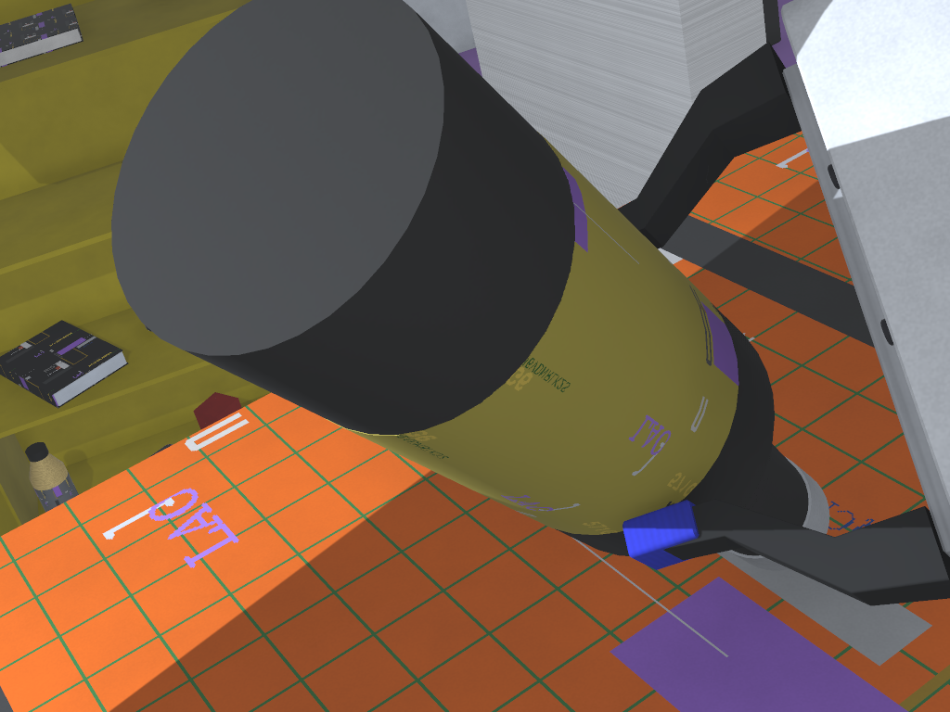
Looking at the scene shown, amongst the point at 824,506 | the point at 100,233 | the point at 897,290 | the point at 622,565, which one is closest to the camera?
the point at 897,290

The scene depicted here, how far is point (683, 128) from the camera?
0.958 feet

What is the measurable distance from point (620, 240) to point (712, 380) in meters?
0.04

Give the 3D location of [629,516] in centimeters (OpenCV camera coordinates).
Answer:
(3.1, 3.2, 26.8)

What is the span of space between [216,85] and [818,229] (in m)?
0.38

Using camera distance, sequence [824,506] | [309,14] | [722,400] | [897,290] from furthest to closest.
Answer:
[824,506] → [722,400] → [897,290] → [309,14]

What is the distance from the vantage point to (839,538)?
24.6cm

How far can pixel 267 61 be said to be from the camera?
202mm

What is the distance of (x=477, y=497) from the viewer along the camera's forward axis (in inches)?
17.71

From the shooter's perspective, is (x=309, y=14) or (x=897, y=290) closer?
(x=309, y=14)

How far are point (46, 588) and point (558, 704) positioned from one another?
19.1 cm

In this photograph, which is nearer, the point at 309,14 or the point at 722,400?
the point at 309,14

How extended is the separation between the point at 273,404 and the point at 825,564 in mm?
312

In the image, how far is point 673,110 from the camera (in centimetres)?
125.1

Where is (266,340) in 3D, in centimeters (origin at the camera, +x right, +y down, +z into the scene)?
(-2.8, -0.2, 18.3)

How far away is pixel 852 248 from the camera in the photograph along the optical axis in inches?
10.44

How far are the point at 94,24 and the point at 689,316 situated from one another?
5.327ft

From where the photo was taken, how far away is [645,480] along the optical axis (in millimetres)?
257

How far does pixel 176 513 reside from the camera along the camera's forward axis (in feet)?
1.57

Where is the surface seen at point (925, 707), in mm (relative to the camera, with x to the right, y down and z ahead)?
(114, 89, 343)

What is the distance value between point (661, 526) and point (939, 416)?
6.1cm

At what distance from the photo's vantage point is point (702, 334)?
10.17 inches

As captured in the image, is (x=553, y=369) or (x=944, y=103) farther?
(x=944, y=103)
